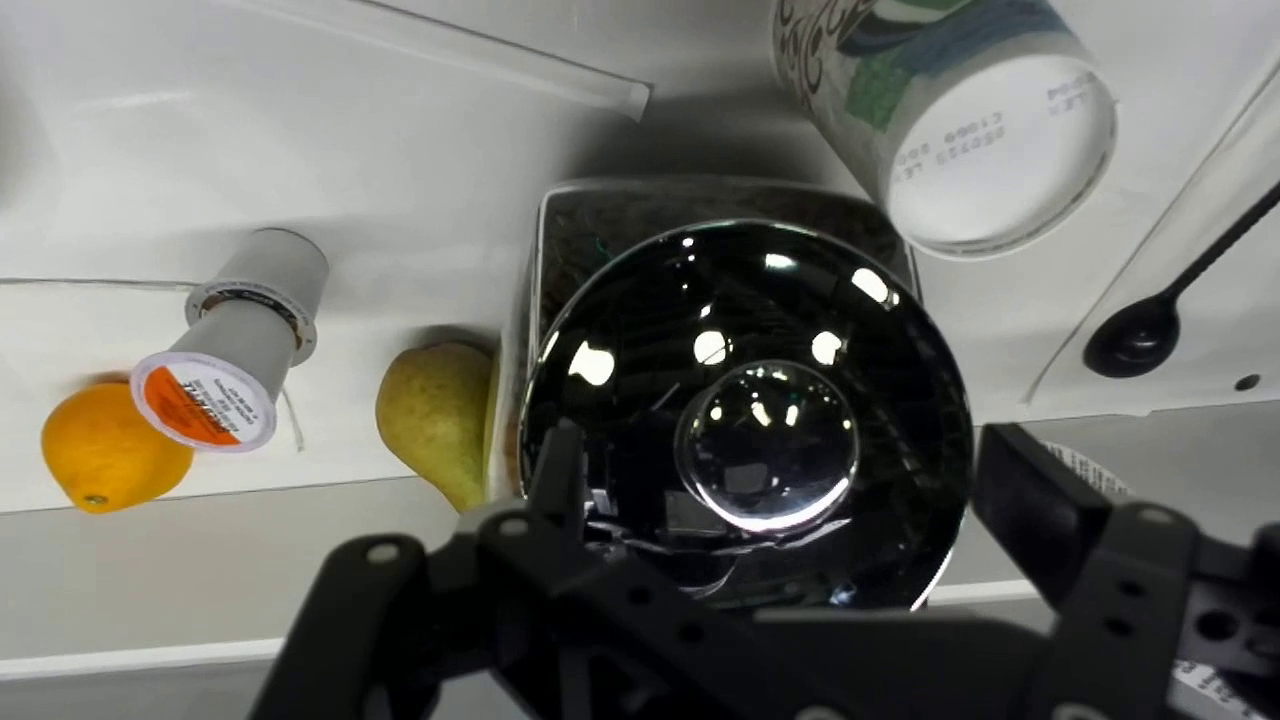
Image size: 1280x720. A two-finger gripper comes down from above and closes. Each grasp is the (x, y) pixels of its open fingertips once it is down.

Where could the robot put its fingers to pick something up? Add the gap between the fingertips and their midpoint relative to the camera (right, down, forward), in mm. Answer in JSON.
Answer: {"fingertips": [[132, 311], [322, 391]], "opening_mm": 73, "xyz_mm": [-164, -5, 293]}

